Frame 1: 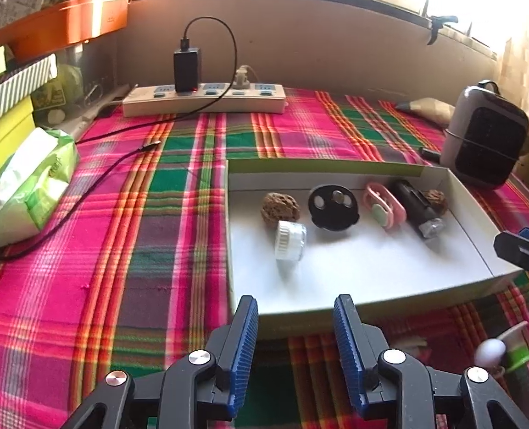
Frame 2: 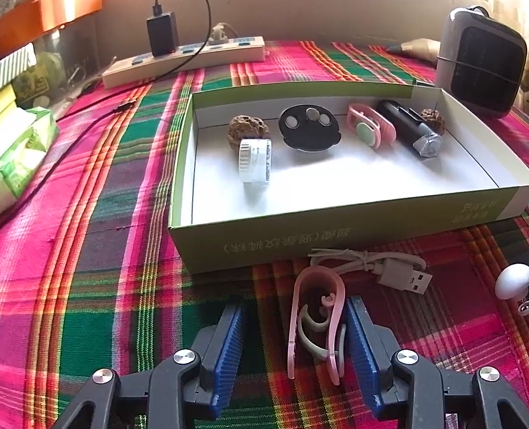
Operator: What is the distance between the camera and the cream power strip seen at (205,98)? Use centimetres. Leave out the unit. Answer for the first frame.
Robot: 39.0
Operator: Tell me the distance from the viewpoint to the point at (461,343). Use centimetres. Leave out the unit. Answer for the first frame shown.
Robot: 15.6
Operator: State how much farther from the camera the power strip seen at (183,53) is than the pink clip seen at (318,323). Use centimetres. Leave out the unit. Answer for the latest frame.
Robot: 24.4
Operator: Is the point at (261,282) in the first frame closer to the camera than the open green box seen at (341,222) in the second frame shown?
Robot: no
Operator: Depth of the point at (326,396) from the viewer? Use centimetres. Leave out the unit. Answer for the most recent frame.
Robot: 9.8
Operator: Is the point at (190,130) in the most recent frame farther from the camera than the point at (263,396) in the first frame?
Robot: yes
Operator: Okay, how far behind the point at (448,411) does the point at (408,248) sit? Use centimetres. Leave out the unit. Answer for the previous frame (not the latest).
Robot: 16.9
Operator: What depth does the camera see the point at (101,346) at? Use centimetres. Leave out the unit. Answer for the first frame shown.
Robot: 14.7
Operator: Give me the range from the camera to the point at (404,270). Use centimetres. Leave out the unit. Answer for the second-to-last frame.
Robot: 20.5
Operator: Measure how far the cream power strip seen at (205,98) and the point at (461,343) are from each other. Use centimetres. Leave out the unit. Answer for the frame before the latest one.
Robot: 42.5
